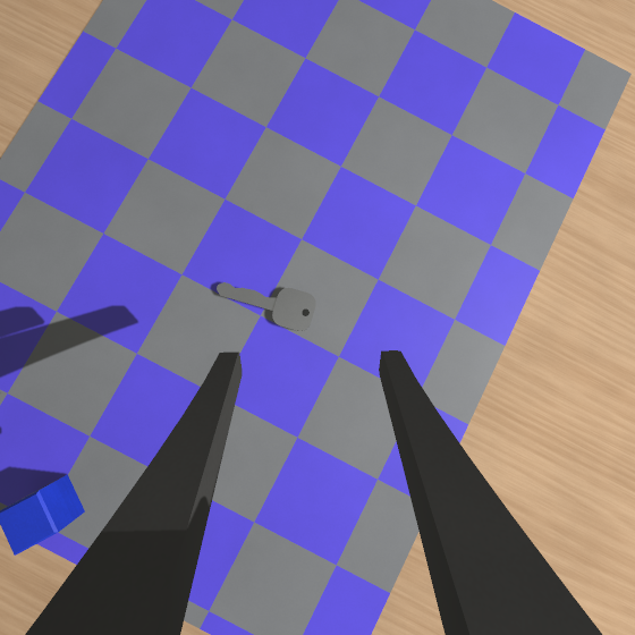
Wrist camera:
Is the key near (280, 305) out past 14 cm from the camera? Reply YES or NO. YES
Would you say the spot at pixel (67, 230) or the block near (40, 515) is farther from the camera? spot at pixel (67, 230)
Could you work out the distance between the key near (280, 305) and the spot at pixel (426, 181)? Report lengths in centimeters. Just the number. 11.0
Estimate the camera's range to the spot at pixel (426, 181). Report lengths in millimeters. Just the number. 195
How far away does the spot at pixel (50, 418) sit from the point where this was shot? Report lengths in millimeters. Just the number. 177
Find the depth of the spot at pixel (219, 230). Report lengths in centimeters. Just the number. 18.8
